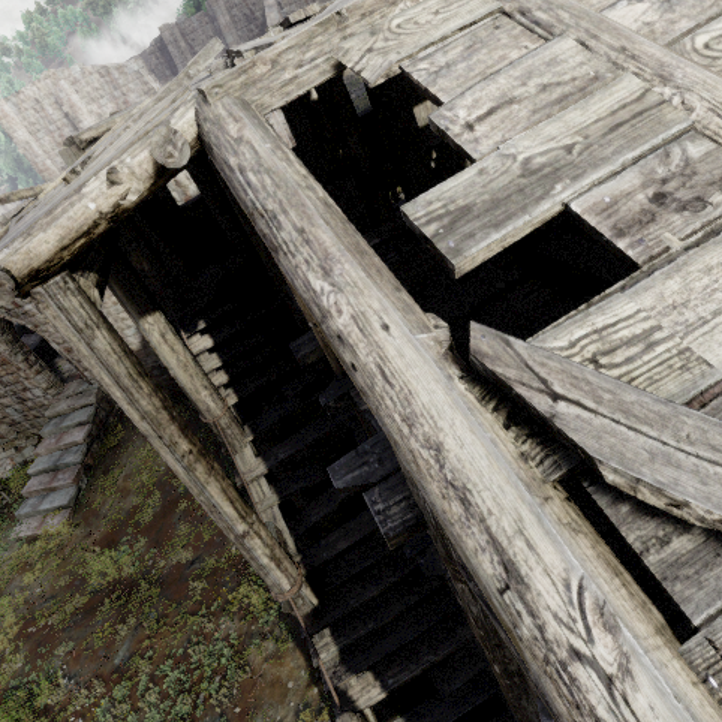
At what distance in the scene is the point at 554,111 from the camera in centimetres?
309

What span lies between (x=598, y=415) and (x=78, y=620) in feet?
52.2

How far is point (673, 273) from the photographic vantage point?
8.29 feet

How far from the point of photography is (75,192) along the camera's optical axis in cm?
385

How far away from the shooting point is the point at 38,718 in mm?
10953

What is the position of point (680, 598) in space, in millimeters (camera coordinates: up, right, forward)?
(-897, 1225, 1995)

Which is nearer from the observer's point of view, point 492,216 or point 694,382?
point 694,382

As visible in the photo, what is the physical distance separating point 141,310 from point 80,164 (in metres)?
2.40

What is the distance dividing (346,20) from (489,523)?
12.5 feet

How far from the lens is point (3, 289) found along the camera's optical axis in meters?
3.82

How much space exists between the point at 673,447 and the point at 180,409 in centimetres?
1827

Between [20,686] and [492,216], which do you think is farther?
[20,686]

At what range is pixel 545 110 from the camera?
3.10m

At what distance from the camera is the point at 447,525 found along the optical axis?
235 centimetres

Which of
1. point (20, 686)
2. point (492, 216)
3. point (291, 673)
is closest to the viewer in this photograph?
point (492, 216)

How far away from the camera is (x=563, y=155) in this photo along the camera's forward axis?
2944mm

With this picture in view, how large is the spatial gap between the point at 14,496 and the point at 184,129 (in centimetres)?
2036

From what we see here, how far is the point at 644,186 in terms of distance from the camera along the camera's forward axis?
2790mm

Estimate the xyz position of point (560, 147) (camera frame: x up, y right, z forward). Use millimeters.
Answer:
(1365, 1265, 2967)

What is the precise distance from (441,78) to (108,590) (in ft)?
52.7

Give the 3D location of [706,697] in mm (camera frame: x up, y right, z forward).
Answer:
(-1156, 1198, 1847)

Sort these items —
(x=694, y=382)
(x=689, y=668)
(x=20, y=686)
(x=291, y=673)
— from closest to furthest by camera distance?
(x=689, y=668) < (x=694, y=382) < (x=291, y=673) < (x=20, y=686)

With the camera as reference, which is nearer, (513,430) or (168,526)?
(513,430)
